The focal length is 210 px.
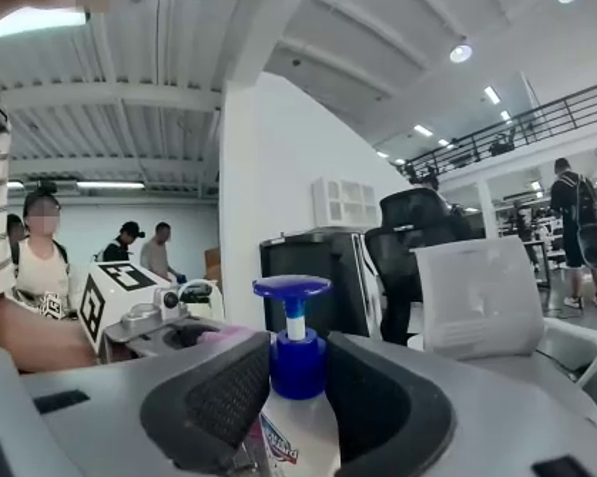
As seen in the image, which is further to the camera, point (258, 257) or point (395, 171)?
point (395, 171)

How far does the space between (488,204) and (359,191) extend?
3.717m

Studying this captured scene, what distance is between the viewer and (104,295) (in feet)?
0.493

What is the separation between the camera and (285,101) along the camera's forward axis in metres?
2.733

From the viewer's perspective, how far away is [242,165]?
146.9 centimetres

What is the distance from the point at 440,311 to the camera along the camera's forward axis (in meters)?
0.655

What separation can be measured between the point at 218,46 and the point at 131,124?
160.9cm

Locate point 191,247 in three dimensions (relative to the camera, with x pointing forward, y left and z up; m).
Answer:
(4.090, 2.145, -0.183)

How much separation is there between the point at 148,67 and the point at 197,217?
123.65 inches

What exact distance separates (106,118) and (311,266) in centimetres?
287.9

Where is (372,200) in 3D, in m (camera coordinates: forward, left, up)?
(3.077, -1.098, 0.565)

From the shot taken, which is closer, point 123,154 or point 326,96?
point 123,154

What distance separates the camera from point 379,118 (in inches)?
243.58

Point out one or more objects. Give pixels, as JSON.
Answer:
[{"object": "clear bottle", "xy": [299, 442]}]

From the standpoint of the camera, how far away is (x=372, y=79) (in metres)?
5.063

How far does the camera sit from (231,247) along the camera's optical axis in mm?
1381

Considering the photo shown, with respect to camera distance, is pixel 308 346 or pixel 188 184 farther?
pixel 188 184

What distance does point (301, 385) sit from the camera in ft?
0.290
